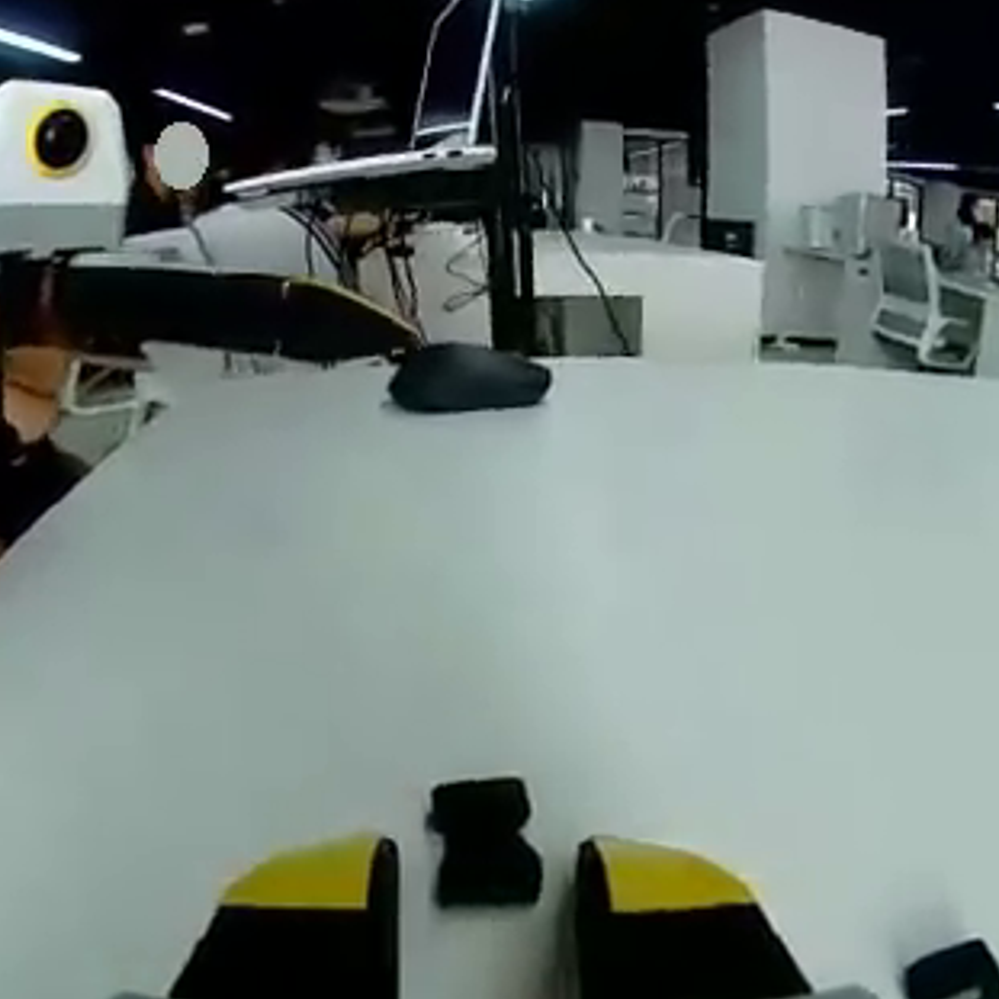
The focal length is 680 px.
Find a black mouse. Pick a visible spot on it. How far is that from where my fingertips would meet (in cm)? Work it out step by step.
Where the fingertips would meet: at (549, 829), depth ≈ 12.8 cm
Black mouse: at (470, 377), depth ≈ 41.1 cm
Ahead = object depth - fingertip depth = 41.1 - 12.8 = 28.3 cm
Right of the fingertips ≈ -2.5 cm
Down from the fingertips ≈ -16.5 cm
Distance = √(ahead² + right² + down²) = √(28.3² + (-2.5)² + (-16.5)²) = 32.9 cm
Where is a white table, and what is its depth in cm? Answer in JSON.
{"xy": [913, 621], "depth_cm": 19.9}
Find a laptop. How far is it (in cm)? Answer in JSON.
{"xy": [457, 59], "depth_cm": 63.8}
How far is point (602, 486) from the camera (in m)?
0.302
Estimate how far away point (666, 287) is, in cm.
180.3
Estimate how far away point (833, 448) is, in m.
0.353
